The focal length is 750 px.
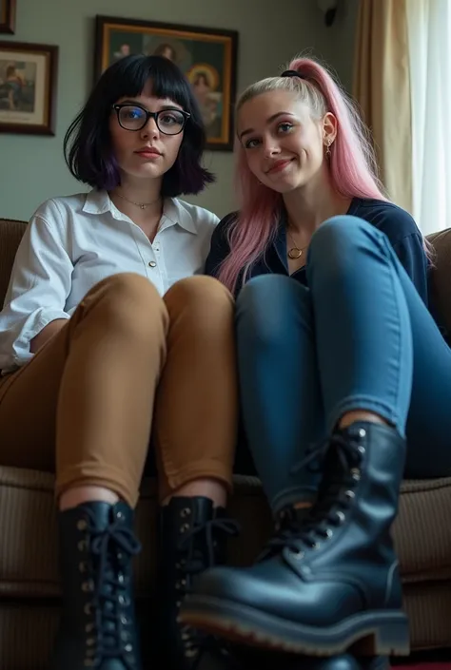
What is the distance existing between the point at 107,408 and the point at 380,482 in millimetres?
312

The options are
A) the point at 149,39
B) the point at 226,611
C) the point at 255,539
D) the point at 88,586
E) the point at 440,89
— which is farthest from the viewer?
the point at 149,39

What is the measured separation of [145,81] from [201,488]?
89 centimetres

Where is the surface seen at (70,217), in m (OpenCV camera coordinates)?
(-0.30, -0.23, 1.44)

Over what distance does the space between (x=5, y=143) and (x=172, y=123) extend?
131 centimetres

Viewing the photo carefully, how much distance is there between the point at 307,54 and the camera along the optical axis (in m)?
2.83

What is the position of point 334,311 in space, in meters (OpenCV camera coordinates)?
(0.13, -0.03, 0.88)

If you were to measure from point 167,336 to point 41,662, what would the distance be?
1.41 feet

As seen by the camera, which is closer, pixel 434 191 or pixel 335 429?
pixel 335 429

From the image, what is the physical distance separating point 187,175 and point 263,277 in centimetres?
63

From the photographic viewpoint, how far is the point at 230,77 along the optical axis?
8.95 feet

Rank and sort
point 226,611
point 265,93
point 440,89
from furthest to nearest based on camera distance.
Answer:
point 440,89 → point 265,93 → point 226,611

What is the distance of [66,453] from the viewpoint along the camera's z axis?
0.84 m

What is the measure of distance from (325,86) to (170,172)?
363mm

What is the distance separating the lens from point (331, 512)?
30.9 inches

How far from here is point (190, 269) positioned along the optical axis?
1.51 m

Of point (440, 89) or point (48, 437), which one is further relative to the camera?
point (440, 89)

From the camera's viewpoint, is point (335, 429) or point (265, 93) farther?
point (265, 93)

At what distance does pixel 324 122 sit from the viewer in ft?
4.79

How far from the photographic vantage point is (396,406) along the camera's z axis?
845 mm

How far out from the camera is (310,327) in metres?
0.95

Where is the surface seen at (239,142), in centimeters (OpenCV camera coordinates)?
(3, -39, 150)

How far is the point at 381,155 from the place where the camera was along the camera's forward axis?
2191 mm
